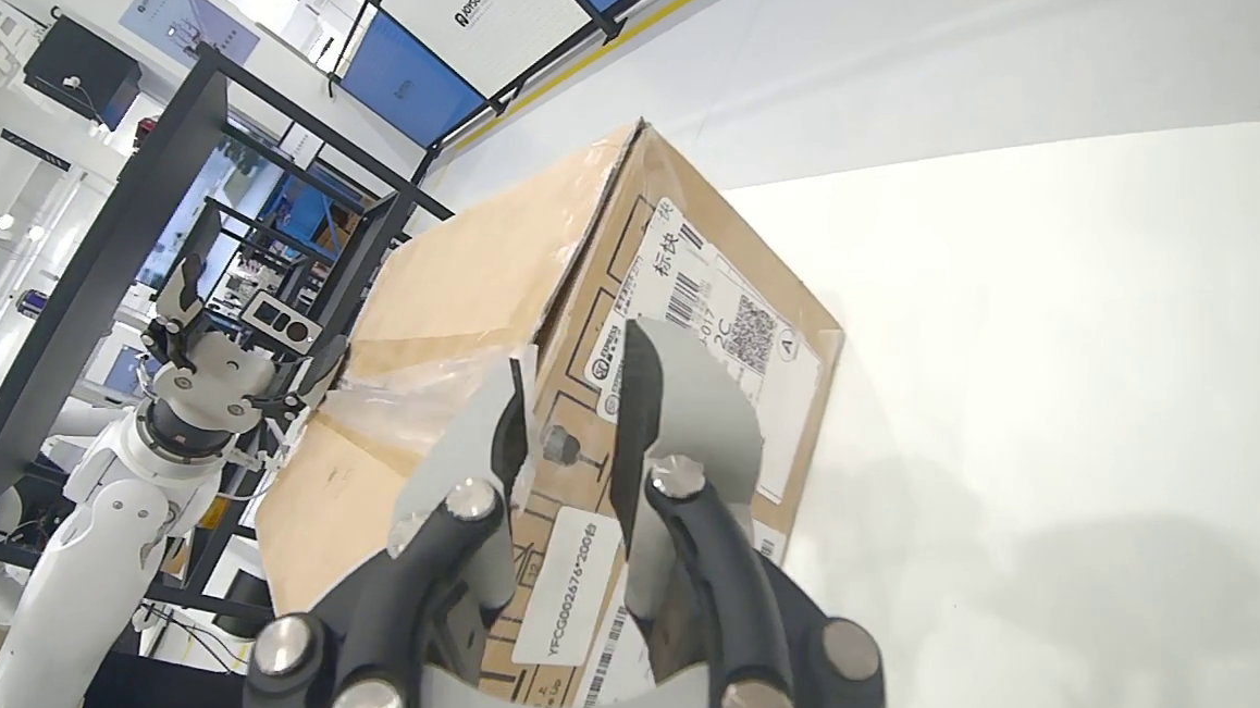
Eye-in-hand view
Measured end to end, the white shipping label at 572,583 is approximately 0.05 m.
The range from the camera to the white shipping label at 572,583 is 0.19 m.
